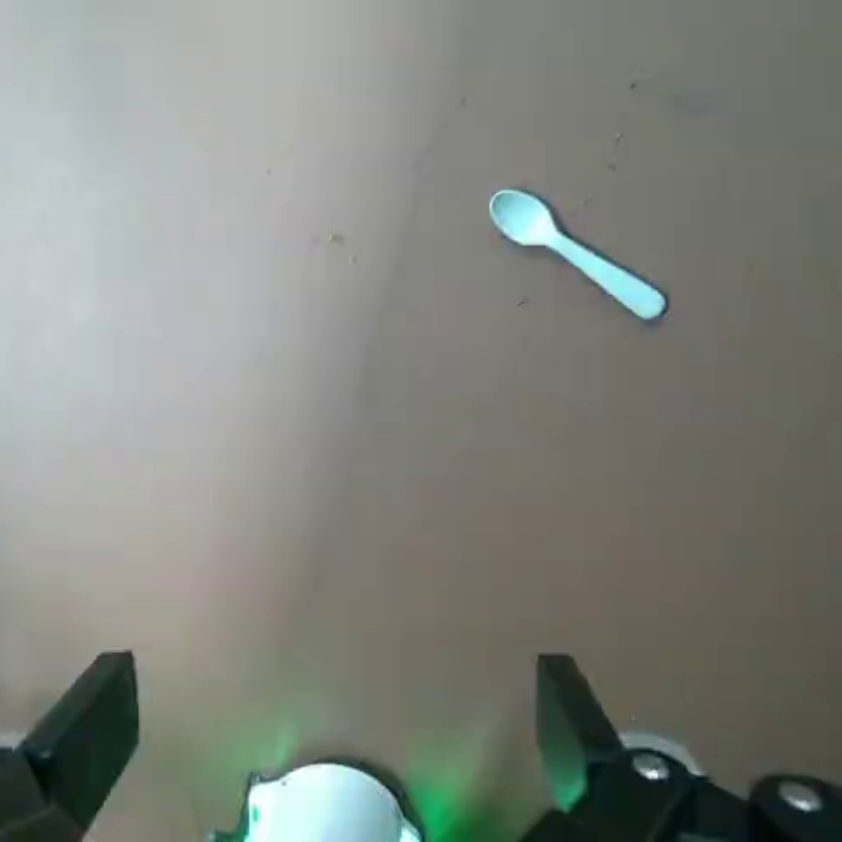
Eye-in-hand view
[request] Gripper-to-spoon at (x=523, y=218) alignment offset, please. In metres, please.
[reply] Shift 0.116 m right and 0.168 m up.
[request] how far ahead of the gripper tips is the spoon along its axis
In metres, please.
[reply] 0.382 m forward.
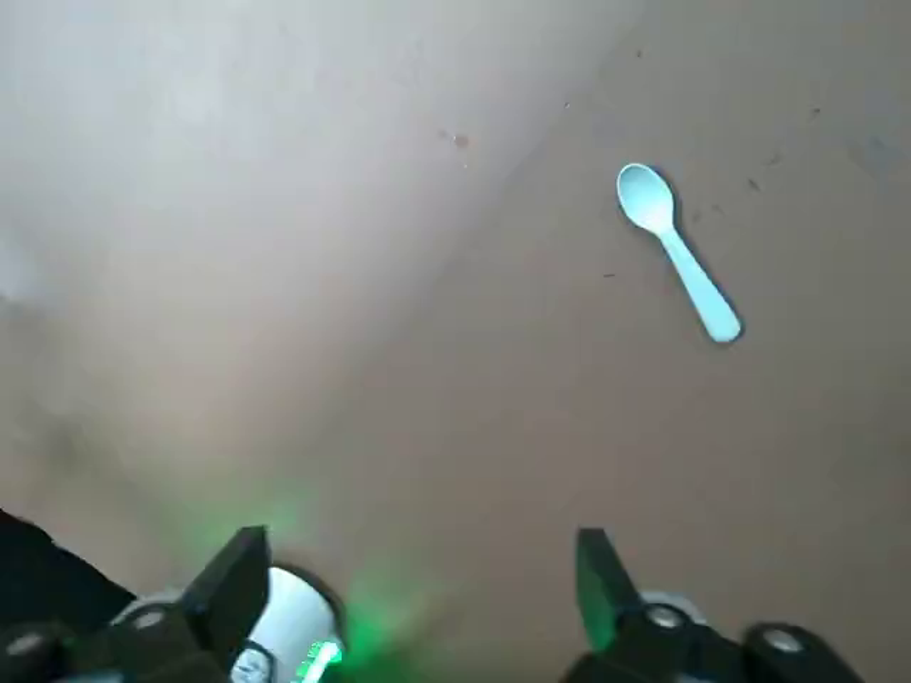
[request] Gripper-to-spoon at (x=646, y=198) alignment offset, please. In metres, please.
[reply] Shift 0.148 m right and 0.133 m up.
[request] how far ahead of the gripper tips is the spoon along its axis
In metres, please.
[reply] 0.271 m forward.
